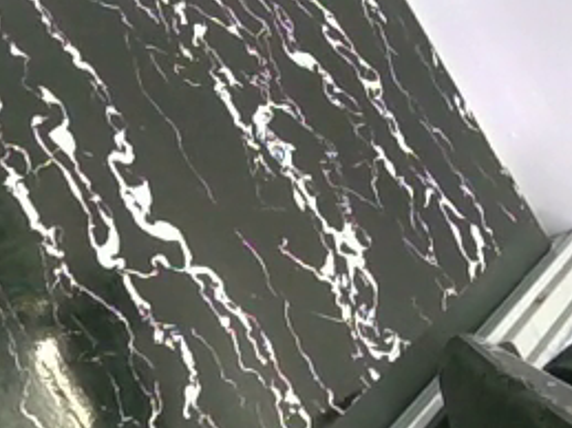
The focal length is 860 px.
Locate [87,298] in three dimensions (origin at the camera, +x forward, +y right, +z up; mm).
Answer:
(500, -118, -50)

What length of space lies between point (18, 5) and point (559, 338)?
0.558 meters

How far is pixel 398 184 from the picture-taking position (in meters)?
0.729

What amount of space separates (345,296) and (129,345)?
194 millimetres

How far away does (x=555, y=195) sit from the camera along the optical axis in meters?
0.912

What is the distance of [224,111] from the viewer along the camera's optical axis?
0.625 m

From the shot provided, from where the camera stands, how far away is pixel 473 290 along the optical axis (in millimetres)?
751

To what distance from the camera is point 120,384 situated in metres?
0.495

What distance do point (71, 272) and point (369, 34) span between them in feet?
1.282

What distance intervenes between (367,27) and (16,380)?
46.4 cm

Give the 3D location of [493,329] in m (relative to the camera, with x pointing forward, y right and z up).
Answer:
(0.747, 0.174, -0.099)

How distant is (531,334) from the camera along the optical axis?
2.569 feet

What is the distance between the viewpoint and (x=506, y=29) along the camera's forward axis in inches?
33.98

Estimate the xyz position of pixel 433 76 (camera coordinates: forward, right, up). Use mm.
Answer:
(819, 135, 128)

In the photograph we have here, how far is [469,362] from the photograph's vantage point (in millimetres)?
143

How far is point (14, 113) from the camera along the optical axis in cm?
50.8

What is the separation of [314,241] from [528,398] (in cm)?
52.6

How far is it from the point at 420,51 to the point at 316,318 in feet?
1.045
